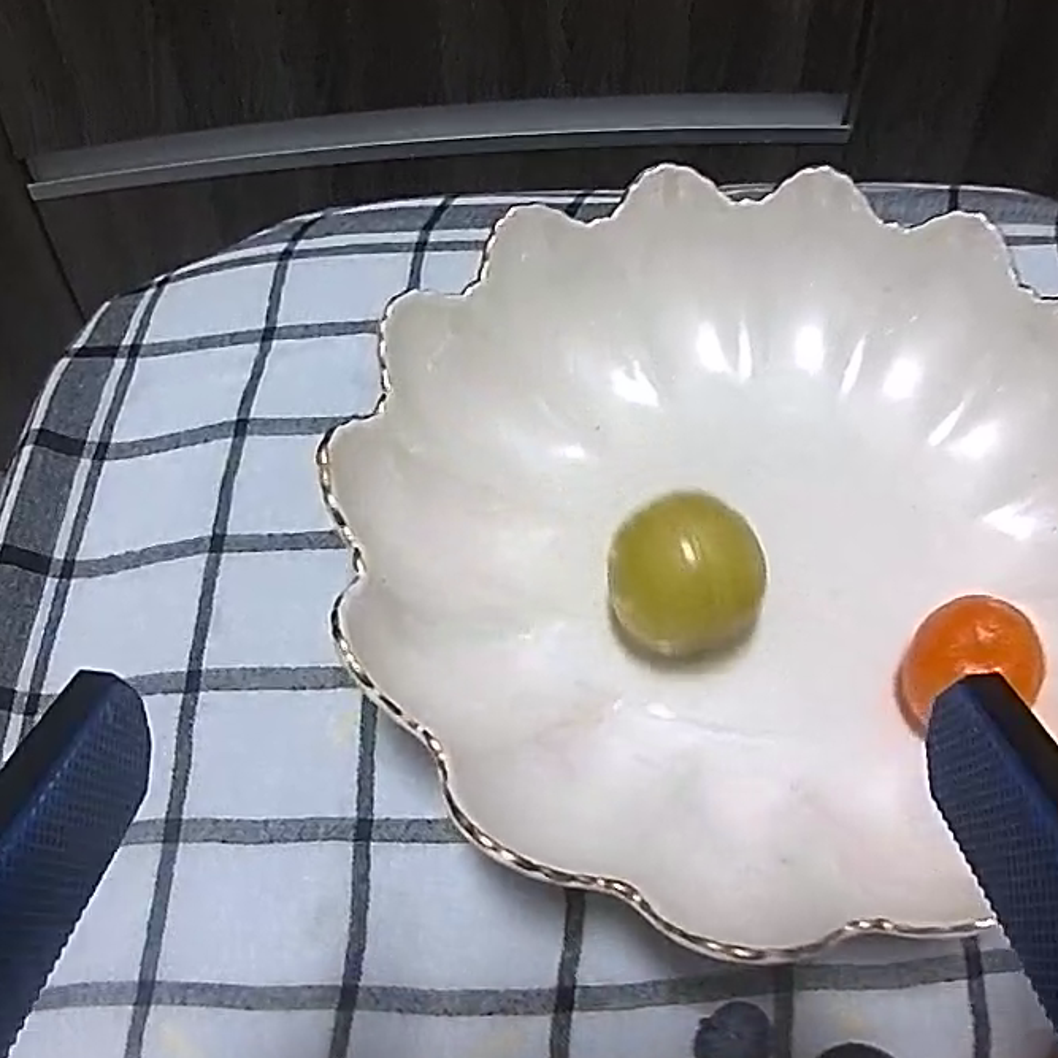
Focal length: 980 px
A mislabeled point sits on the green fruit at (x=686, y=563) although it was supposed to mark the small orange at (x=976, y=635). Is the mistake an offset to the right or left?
left
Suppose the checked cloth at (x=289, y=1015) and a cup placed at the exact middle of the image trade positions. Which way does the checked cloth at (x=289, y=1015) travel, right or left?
right
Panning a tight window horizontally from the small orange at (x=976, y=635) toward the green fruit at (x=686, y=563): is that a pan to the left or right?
left
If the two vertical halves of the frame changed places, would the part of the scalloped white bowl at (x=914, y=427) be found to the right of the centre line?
no
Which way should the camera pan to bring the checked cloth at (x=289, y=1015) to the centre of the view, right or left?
left
